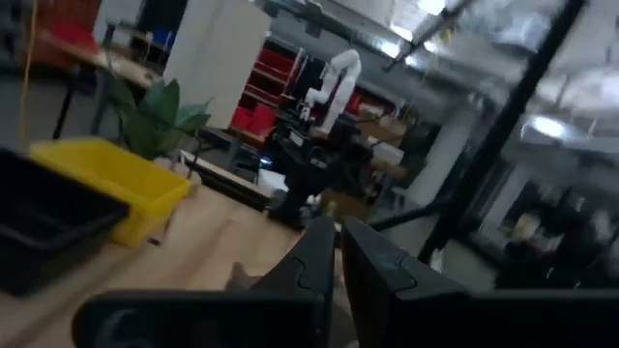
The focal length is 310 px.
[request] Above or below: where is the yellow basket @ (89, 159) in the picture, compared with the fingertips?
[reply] above
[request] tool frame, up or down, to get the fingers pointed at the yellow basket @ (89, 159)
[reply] down
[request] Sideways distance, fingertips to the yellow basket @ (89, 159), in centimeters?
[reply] 31.7 centimeters left
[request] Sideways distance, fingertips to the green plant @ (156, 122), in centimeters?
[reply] 24.3 centimeters left
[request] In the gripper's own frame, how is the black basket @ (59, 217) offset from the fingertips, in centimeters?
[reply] 28.7 centimeters left, 10.1 centimeters down, 20.5 centimeters forward
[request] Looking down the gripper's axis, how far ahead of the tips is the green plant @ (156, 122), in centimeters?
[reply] approx. 36.5 centimeters
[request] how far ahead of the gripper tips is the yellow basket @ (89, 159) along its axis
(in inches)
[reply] approx. 12.2 inches
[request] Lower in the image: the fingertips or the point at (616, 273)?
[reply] the point at (616, 273)
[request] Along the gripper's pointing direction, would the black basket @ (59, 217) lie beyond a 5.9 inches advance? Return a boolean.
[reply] true
